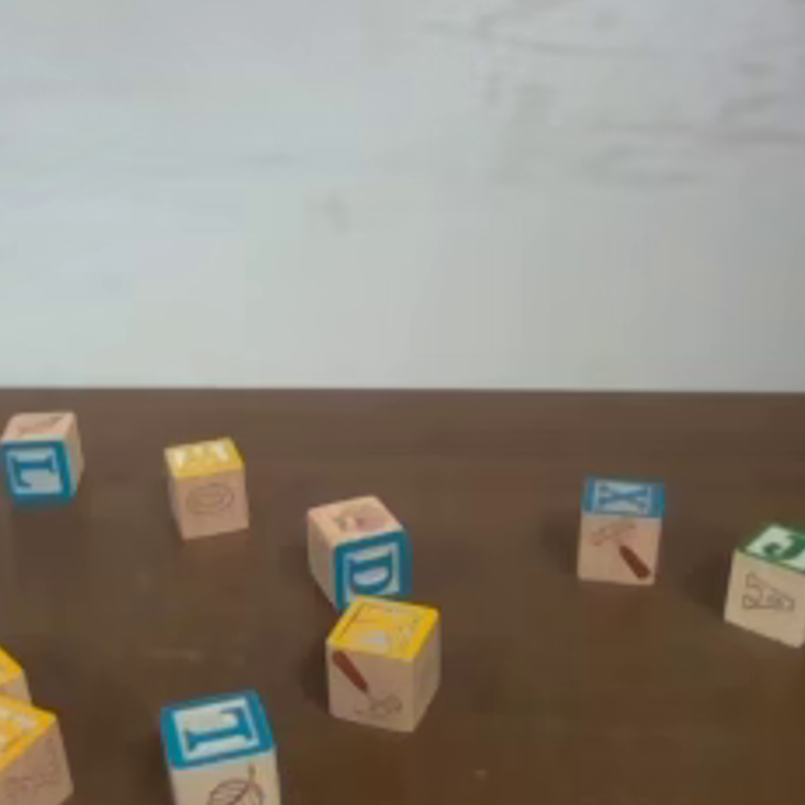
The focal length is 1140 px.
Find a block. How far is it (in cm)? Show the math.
Pixel: (222, 757)
Opposite edges: (169, 777), (273, 760)
Span in the image = sqrt((273 - 169)^2 + (777 - 760)^2) = 105 px
True span ≈ 3.0 cm
Distance from the camera = focal length * true span / span in the image = 1140 * 3.0 / 105 = 32.6 cm
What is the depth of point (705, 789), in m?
0.351
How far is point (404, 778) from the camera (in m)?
0.360
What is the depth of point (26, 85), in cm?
57.5
